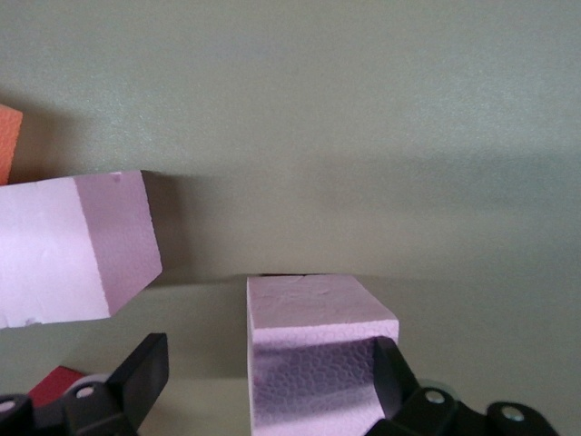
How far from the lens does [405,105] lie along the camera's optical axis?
0.603ft

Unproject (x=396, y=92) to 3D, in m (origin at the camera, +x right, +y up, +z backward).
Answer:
(0.054, 0.067, -0.182)

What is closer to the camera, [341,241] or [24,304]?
[24,304]

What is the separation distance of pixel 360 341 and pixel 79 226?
12.2 cm

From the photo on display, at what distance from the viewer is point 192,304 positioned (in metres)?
0.21

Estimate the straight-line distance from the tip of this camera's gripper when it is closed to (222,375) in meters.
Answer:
0.07

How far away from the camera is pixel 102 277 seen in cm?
14.3

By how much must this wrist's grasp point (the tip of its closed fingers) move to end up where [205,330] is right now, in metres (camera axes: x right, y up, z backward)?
(-0.042, -0.003, -0.046)

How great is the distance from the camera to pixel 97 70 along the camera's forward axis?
0.18 metres

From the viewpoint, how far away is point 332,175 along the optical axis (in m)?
0.19

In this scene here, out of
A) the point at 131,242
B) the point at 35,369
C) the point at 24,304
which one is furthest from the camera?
the point at 35,369

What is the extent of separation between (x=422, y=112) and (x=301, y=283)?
4.37 inches

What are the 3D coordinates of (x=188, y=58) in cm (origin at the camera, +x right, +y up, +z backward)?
(-5.4, 8.4, -18.0)

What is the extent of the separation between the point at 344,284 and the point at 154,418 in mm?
152

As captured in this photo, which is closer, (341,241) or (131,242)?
(131,242)

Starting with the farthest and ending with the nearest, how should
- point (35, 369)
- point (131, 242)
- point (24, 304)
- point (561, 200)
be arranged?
point (35, 369) → point (561, 200) → point (131, 242) → point (24, 304)

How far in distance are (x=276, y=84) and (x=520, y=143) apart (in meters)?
0.13

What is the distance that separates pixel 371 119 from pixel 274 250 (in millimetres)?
88

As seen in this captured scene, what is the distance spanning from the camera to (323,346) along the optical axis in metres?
0.14

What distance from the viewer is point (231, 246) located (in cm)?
20.0

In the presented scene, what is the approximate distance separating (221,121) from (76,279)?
0.334ft

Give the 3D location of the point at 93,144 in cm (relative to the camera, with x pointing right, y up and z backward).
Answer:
(-10.8, 4.2, -19.0)

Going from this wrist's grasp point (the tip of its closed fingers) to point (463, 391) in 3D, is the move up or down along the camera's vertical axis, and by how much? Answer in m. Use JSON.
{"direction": "down", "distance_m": 0.043}

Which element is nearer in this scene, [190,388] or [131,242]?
[131,242]

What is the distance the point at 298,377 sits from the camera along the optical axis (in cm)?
14.3

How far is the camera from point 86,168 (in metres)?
0.19

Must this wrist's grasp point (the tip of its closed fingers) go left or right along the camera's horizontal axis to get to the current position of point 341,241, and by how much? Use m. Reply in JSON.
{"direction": "right", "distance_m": 0.038}
